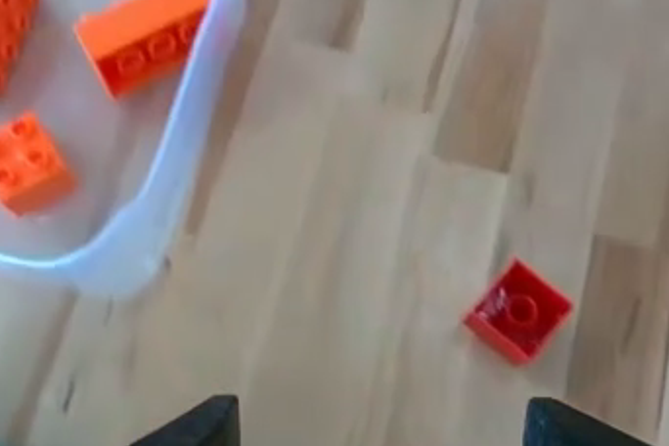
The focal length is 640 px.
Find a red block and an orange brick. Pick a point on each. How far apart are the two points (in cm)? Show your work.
Red block: pixel (521, 312), depth ≈ 27.2 cm
Orange brick: pixel (139, 36), depth ≈ 27.8 cm
Offset in the image plane ≈ 20.6 cm
Depth offset = 27.8 − 27.2 = 0.6 cm
Straight-line distance = √(offset in the image plane² + depth offset²) = √(20.6² + 0.6²) = 20.6 cm
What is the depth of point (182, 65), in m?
0.31
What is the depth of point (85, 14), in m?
0.32
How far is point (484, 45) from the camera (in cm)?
31.7
